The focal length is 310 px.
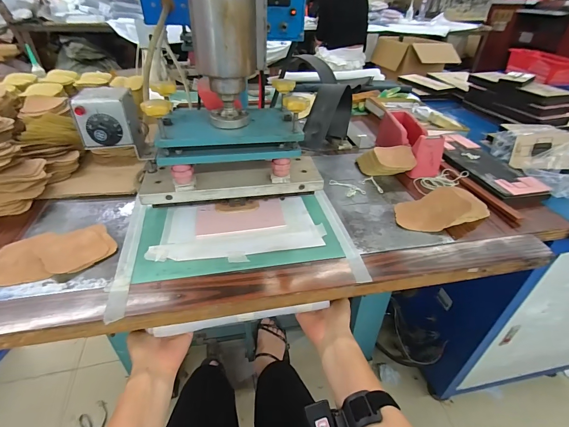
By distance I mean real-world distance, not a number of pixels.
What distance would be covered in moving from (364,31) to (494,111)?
1.625m

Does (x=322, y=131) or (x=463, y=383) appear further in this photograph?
(x=463, y=383)

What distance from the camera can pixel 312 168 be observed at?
0.564m

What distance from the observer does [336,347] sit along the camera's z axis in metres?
0.432

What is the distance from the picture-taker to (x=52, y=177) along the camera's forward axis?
61.4cm

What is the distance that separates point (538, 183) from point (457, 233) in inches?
10.43

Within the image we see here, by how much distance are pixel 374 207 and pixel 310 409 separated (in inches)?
14.43

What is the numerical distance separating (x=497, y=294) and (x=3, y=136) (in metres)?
1.134

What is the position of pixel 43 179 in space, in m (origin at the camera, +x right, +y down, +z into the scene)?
(-0.433, -0.062, 0.558)

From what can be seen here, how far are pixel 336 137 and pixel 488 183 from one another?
13.89 inches

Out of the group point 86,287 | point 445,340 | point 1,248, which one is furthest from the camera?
point 445,340

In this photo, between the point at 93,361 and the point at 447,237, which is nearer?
the point at 447,237

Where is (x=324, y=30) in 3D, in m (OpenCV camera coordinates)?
(0.292, -1.325, 2.242)

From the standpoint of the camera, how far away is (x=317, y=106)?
2.279 ft

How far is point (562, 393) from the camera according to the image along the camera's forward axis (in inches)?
43.29

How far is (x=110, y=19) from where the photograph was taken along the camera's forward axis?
7.395 feet

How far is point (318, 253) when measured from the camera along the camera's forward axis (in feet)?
1.614

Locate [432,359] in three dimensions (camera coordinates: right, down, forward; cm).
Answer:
(46.9, 46.3, 98.3)

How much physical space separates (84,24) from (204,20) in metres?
2.484

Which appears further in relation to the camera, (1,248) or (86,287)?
(1,248)

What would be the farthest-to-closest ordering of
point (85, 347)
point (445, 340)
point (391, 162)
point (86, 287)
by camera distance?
1. point (85, 347)
2. point (445, 340)
3. point (391, 162)
4. point (86, 287)

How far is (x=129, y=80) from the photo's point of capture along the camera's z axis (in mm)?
859

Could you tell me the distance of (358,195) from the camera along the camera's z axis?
2.070 feet
